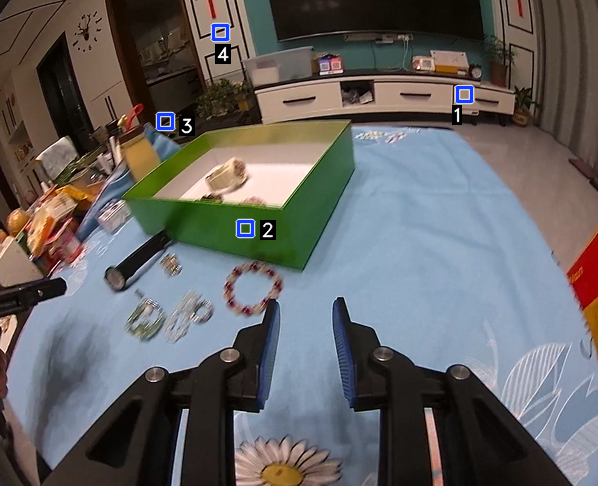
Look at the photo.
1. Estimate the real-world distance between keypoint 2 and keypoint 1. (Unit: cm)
199.6 cm
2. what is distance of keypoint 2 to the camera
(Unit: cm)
22.5 cm
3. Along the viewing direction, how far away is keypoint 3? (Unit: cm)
270.6 cm
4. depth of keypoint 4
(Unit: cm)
148.4 cm
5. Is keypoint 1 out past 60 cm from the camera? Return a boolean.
true
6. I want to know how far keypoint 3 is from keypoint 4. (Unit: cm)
162.5 cm
